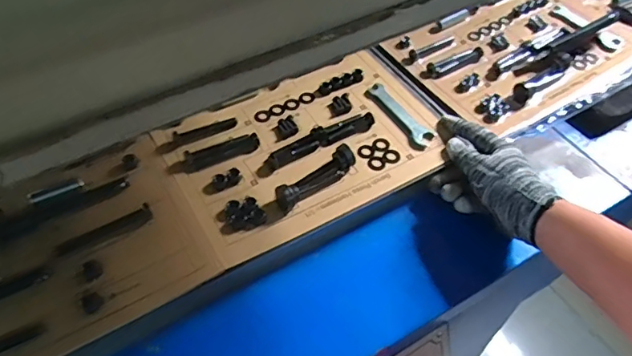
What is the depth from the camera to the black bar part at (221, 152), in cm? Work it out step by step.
Opposite edges: (183, 163), (260, 142)
Real span across the line of sight ≈ 9.1 cm
Span in pixels = √((260 − 183)² + (163 − 142)²) = 80 px
Focal length ≈ 500 px
Depth = focal length × real span / span in pixels = 500 × 9.1 / 80 = 56.9 cm
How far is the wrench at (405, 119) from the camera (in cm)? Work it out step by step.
Opposite edges: (369, 88), (430, 143)
Real span across the line of sight ≈ 10.2 cm
Span in pixels = √((430 − 369)² + (143 − 88)²) = 82 px
Depth = focal length × real span / span in pixels = 500 × 10.2 / 82 = 62.2 cm
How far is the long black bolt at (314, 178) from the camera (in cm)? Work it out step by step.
Opposite edges: (276, 203), (353, 152)
Real span across the line of sight ≈ 10.0 cm
Span in pixels = √((353 − 276)² + (203 − 152)²) = 92 px
Depth = focal length × real span / span in pixels = 500 × 10.0 / 92 = 54.3 cm
